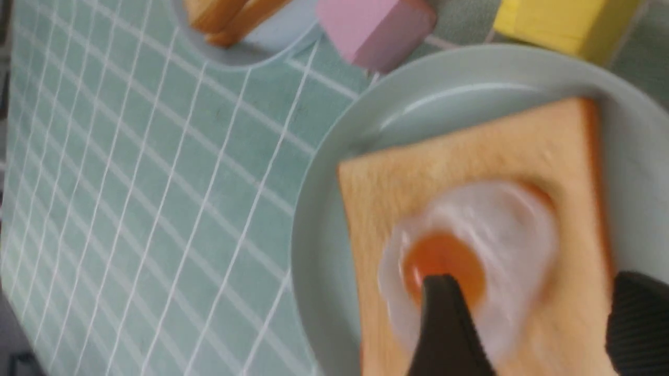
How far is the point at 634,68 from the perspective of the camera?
0.569ft

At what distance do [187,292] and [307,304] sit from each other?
14.4 cm

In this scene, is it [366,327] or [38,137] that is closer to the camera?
[366,327]

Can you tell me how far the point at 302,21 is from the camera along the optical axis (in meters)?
0.259

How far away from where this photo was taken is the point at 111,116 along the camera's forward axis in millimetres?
445

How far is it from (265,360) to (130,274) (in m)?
0.180

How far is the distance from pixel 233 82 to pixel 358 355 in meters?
0.199

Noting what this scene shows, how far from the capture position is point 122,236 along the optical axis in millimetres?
429

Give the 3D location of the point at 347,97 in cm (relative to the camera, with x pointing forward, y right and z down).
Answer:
(25.9, 0.2, -5.4)

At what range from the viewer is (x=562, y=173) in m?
0.168

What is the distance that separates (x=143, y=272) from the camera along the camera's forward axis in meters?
0.406

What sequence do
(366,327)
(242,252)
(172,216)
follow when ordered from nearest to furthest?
1. (366,327)
2. (242,252)
3. (172,216)

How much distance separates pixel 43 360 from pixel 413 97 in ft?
1.799

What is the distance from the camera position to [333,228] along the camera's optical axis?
26.2 cm

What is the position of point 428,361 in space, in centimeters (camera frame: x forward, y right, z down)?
(8.5, 1.5, 2.9)

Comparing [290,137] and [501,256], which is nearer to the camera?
[501,256]

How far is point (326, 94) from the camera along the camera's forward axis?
0.888 ft

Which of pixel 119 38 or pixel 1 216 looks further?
pixel 1 216

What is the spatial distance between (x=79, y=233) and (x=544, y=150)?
18.46 inches

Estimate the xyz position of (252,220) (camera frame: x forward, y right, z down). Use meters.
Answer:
(0.317, -0.062, 0.016)

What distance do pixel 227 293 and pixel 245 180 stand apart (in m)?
0.082

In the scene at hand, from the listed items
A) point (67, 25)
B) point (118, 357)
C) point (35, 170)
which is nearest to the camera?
point (118, 357)

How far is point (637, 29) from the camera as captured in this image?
0.174 m
